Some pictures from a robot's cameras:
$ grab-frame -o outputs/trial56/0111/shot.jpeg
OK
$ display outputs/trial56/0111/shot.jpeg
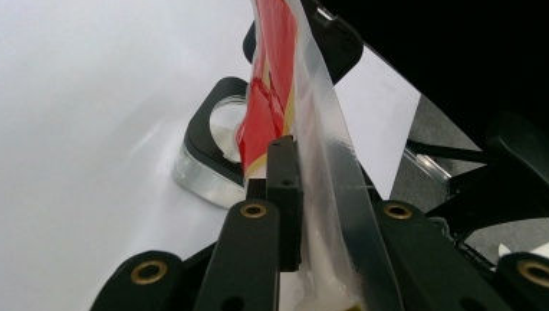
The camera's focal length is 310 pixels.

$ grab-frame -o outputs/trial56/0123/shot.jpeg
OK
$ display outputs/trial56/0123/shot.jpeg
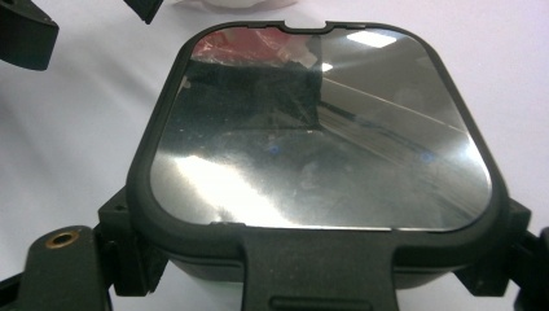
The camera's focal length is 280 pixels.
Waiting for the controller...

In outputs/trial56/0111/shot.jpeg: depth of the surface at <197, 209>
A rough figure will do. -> 277 mm
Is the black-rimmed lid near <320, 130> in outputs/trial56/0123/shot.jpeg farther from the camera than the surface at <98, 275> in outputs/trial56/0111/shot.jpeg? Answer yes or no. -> no
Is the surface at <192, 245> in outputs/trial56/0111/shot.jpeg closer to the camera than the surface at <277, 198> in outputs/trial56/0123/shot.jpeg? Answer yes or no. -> no
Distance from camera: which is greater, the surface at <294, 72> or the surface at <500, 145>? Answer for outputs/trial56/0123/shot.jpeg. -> the surface at <500, 145>
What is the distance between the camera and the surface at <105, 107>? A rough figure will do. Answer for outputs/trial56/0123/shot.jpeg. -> 194 mm
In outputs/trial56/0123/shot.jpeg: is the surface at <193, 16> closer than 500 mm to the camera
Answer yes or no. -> yes
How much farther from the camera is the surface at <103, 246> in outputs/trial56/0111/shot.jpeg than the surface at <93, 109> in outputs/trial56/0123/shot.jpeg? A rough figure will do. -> 43 mm
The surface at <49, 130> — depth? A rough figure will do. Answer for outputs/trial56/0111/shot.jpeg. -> 250 mm
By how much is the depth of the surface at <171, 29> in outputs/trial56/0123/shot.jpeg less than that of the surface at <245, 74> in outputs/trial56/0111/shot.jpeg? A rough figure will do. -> 115 mm
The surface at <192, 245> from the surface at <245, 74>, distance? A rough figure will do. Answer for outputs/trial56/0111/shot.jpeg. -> 195 mm
